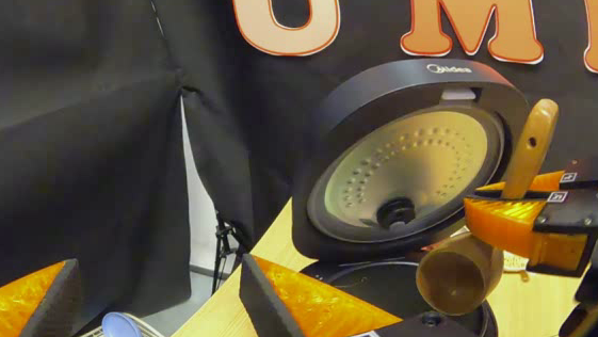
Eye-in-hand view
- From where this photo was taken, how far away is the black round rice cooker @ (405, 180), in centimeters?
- About 33.0 cm.
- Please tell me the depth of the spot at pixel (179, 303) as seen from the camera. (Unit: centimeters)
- About 133.5 cm.
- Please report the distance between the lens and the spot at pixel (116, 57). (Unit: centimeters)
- About 73.1 cm.
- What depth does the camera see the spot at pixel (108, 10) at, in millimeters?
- About 689 mm.
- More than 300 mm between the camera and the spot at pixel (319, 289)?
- Nope.
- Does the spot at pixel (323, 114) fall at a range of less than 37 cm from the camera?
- Yep.
